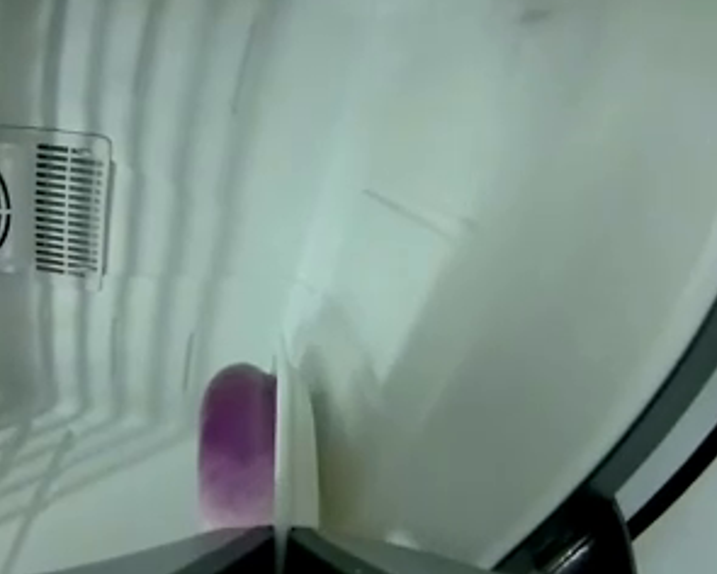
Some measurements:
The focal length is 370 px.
**Question:** The spot at 202,302 is how far from the camera in millimeters? A rough figure will do. Write numbers in words.
**Answer:** two hundred forty-five millimetres

**Question:** Along the camera's depth axis, how much farther is the spot at 229,88 than the spot at 560,507 in millimeters? A rough figure will do. Write numbers in words.
**Answer:** one hundred thirty-one millimetres

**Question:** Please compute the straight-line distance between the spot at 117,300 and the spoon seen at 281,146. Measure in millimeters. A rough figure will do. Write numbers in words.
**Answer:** spoon not visible

**Question:** Point to a fan vent.
**Answer:** 13,200

